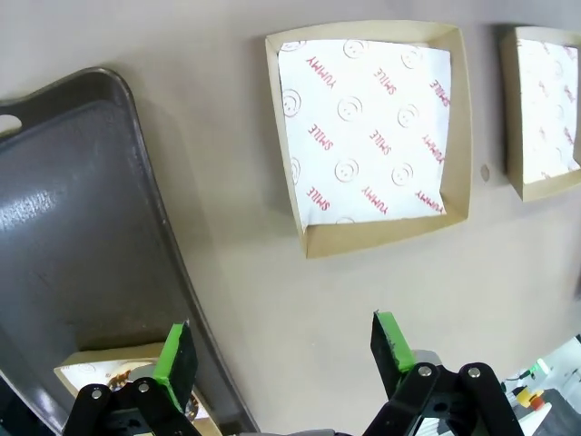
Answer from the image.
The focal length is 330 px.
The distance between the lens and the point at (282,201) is 23.5 centimeters.
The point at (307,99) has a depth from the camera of 20.8 centimeters.
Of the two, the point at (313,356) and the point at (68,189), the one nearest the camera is the point at (68,189).
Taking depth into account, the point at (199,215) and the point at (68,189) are 10.5 centimeters apart.
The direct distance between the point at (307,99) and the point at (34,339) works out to 34.9 centimeters.
